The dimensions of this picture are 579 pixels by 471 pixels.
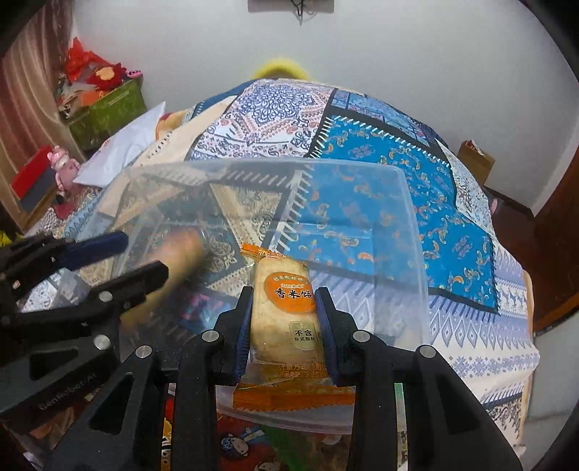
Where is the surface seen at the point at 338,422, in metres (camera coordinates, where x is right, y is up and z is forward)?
(0.039, -0.127, 0.114)

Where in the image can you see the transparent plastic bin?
[413,225]

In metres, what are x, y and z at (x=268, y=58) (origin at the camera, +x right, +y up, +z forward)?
(-0.075, 0.932, 0.871)

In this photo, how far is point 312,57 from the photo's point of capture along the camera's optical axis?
32.50 inches

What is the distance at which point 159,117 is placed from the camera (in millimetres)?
601

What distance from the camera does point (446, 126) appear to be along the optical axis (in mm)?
882

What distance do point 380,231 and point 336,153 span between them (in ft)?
0.470

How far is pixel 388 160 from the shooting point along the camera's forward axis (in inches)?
10.78

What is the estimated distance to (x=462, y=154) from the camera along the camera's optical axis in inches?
29.87

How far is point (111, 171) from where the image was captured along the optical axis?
1.840ft

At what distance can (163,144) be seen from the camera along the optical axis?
1.077 ft

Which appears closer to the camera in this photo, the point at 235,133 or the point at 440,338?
the point at 440,338

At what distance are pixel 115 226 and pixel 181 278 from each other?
176mm

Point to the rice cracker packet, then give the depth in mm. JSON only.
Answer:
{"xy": [285, 315], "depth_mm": 97}

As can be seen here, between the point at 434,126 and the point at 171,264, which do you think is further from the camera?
the point at 434,126

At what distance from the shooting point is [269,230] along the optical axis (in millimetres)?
206

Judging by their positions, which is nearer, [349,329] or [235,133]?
[349,329]

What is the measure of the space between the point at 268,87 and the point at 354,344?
1.370 ft

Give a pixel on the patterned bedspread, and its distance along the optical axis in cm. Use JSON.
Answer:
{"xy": [380, 144], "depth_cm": 28.2}
